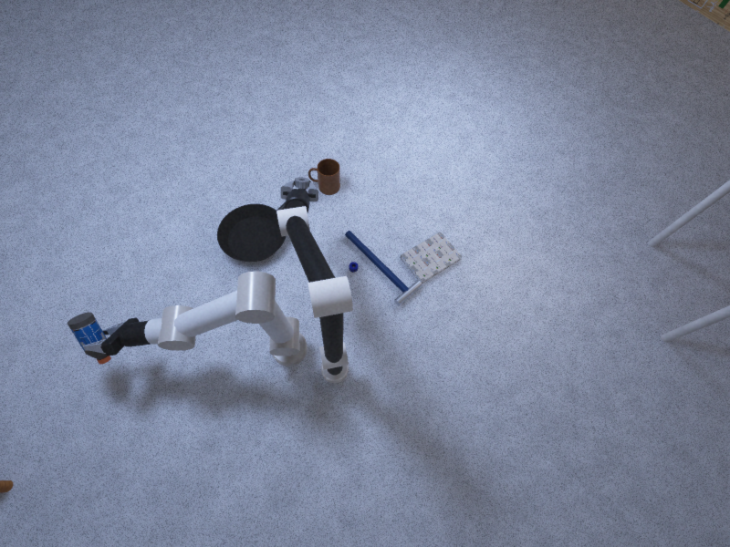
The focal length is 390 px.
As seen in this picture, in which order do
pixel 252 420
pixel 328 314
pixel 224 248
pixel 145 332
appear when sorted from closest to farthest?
1. pixel 328 314
2. pixel 145 332
3. pixel 252 420
4. pixel 224 248

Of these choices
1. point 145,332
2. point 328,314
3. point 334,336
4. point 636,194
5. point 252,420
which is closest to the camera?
point 328,314

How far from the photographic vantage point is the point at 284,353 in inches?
43.65

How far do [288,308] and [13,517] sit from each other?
870 millimetres

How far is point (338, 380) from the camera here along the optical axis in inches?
45.98

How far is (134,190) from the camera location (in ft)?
4.845

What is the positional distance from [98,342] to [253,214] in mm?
660

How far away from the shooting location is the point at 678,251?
1.479 m

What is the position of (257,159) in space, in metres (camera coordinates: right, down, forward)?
(-0.431, -0.460, 1.579)

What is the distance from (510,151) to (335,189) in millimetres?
776

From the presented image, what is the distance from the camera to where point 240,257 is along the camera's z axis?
53.82 inches

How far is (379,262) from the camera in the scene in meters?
1.363

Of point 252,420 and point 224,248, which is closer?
point 252,420

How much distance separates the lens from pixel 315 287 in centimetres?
66.6

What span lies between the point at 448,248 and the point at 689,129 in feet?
4.457

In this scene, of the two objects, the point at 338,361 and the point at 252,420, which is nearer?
the point at 338,361

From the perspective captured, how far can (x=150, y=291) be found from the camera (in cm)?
129.7

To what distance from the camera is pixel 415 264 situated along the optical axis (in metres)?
1.372

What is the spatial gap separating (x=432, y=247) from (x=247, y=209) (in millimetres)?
681

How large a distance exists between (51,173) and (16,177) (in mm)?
120

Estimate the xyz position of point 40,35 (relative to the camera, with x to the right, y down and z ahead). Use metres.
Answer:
(-1.532, -1.127, 1.856)

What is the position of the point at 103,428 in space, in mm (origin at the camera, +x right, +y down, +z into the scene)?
(-734, 434, 1104)
